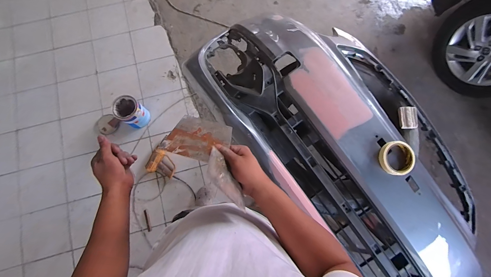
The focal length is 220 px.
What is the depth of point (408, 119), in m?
0.70
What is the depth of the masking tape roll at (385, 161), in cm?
61.8
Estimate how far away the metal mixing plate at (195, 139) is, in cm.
46.8
